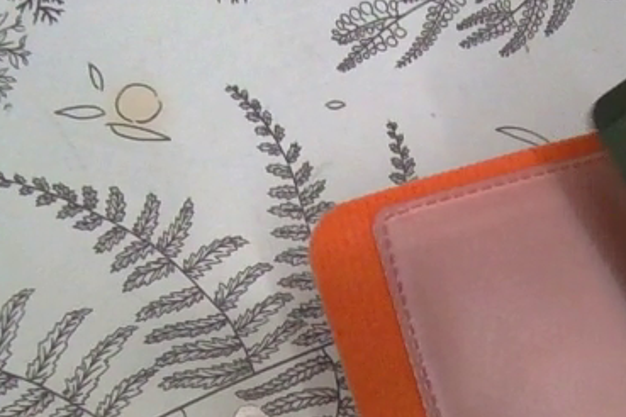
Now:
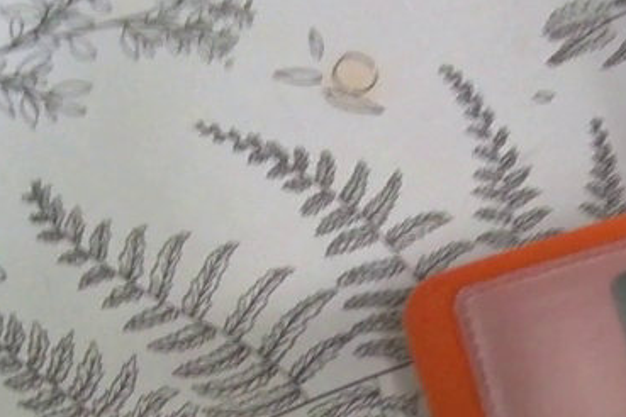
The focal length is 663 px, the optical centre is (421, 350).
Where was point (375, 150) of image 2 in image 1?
[165, 179]
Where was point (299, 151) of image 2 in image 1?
[87, 190]
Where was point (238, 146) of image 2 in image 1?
[24, 191]
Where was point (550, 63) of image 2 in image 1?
[340, 69]
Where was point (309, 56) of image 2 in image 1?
[90, 91]
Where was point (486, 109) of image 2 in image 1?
[275, 125]
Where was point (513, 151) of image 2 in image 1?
[306, 166]
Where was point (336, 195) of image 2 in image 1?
[129, 230]
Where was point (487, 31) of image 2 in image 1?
[272, 44]
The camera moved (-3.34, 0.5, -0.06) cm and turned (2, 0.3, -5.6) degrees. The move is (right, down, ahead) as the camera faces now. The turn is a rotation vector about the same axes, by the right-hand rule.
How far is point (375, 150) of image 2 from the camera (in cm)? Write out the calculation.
Match in image 1: (165, 179)
Lens distortion: small
Corrected for the turn = (165, 179) rotated by (-2, -0.3, 5.6) degrees = (180, 179)
Disparity in x = 180 - 375 = -195 px
Pixels from centre = 180 - 421 = -241 px
Depth = (focal length * move right - pixels from centre * move ahead) / disparity = (663 * (-3.34) - (-241) * (-0.06)) / (-195) = (-2214.42 - 14.46) / (-195) = -2228.88 / (-195) = 11.4 cm
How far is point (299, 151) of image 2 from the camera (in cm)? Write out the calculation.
Match in image 1: (87, 190)
Lens distortion: small
Corrected for the turn = (87, 190) rotated by (-2, -0.3, 5.6) degrees = (102, 182)
Disparity in x = 102 - 299 = -197 px
Pixels from centre = 102 - 421 = -319 px
Depth = (focal length * move right - pixels from centre * move ahead) / disparity = (663 * (-3.34) - (-319) * (-0.06)) / (-197) = (-2214.42 - 19.14) / (-197) = -2233.56 / (-197) = 11.3 cm
